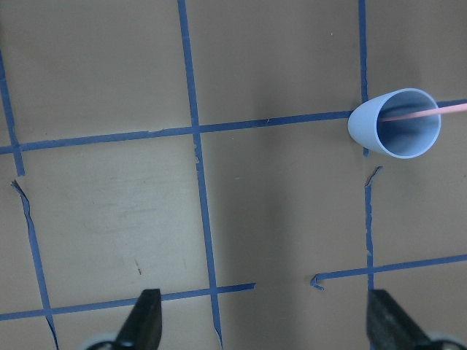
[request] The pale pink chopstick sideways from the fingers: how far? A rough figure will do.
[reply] From here, 23 cm to the right.
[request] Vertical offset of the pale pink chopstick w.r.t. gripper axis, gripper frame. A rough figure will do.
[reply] Looks like 11 cm up.
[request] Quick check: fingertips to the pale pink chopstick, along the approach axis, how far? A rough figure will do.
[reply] I'd say 24 cm.
